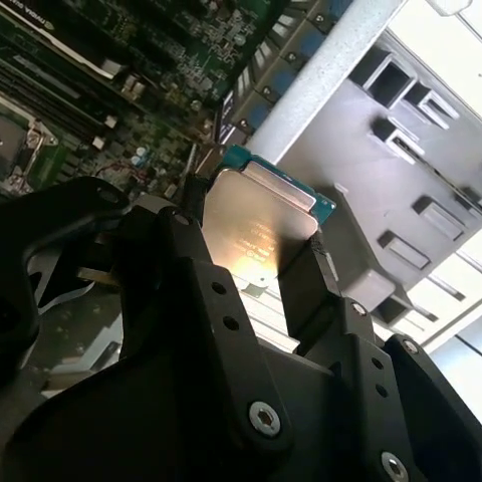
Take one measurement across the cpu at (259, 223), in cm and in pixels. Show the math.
True size ≈ 3.8 cm
Opposite edges: (208, 191), (294, 244)
Size in pixels = sqrt((294 - 208)^2 + (244 - 191)^2) = 101 px
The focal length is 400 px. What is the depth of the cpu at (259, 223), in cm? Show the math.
Depth = focal length * true size / size in pixels = 400 * 3.8 / 101 = 15.0 cm
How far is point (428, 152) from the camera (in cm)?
35.3
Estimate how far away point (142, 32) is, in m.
0.286
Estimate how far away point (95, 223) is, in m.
0.099
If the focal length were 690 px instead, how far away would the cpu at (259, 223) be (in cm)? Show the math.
Depth = focal length * true size / size in pixels = 690 * 3.8 / 101 = 26.0 cm
